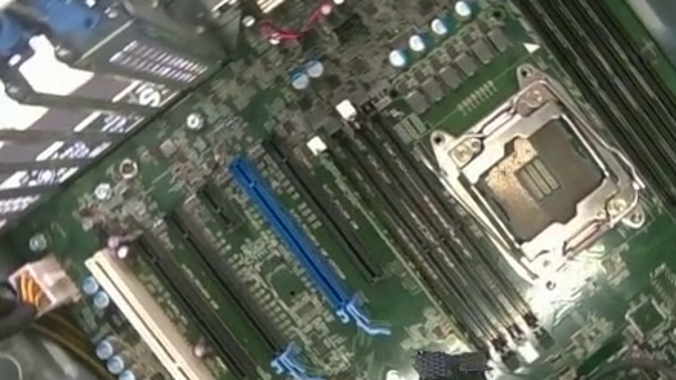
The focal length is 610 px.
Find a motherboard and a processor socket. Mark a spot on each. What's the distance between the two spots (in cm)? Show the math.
Motherboard: at (444, 150), depth ≈ 31.3 cm
Processor socket: at (533, 171), depth ≈ 31.5 cm
Gap in the image plane ≈ 4.8 cm
Depth gap = 31.5 − 31.3 = 0.2 cm
Distance = √(gap in the image plane² + depth gap²) = √(4.8² + 0.2²) = 4.8 cm
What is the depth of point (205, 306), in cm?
31.0
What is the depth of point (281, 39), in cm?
30.5
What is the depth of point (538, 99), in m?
0.310
